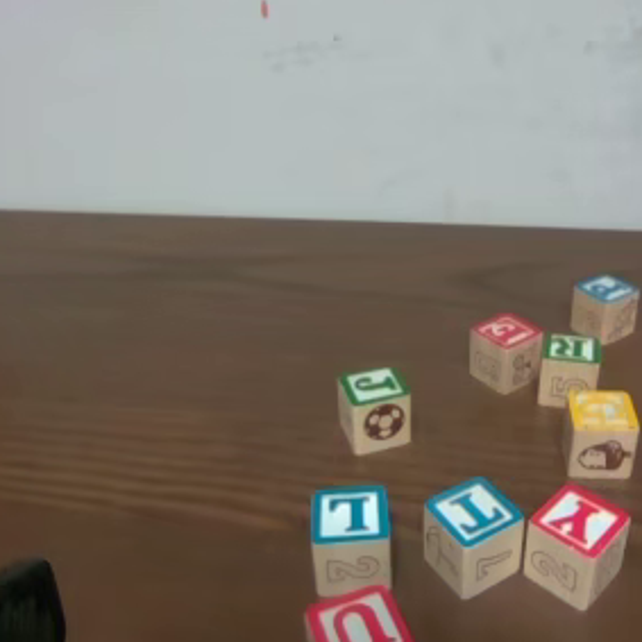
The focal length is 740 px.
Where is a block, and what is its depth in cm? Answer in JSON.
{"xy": [579, 522], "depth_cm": 28.8}
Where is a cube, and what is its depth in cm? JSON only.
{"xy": [357, 636], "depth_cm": 24.5}
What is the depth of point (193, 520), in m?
0.332
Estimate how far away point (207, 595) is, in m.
0.297
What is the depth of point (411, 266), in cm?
55.2
